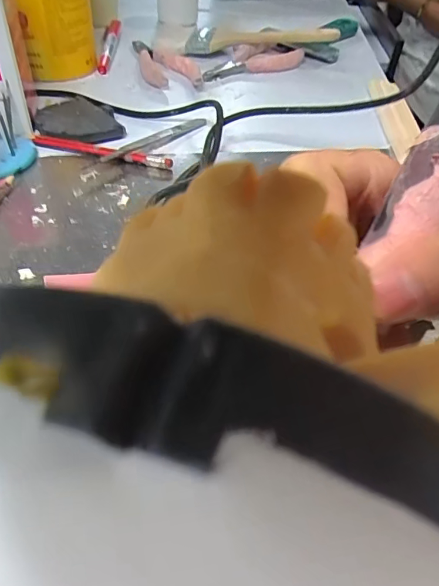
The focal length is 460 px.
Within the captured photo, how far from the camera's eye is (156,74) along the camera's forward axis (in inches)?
17.48

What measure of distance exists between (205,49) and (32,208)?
31.5 cm

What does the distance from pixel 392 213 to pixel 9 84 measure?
0.979 ft

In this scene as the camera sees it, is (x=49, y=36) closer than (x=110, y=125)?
No

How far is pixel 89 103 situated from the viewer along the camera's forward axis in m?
0.401

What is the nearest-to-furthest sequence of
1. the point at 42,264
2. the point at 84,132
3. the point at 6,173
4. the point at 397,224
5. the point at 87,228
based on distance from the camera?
the point at 397,224, the point at 42,264, the point at 87,228, the point at 6,173, the point at 84,132

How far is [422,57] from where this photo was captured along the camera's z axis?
107.9 cm

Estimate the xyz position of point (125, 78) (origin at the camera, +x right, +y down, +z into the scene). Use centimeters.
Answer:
(-9.4, -21.3, 45.9)

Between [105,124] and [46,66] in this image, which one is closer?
[105,124]

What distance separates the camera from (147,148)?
1.163 ft

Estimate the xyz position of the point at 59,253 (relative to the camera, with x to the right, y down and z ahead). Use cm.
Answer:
(-9.3, -2.3, 27.0)

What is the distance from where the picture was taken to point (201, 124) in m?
0.401

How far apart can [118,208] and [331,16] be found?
26.78 inches

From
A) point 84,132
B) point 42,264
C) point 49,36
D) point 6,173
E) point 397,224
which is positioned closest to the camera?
point 397,224

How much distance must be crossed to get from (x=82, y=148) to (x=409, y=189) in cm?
26.7

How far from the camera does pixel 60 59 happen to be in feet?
1.427

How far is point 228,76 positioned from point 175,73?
54 mm

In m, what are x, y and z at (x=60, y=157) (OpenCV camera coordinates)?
(-0.119, -0.101, 0.345)

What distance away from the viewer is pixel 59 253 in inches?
10.62

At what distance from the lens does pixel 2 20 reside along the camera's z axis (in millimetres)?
302

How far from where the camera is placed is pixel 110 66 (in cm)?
46.6

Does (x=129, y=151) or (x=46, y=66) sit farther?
(x=46, y=66)

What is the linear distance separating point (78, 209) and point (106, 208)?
1.7cm
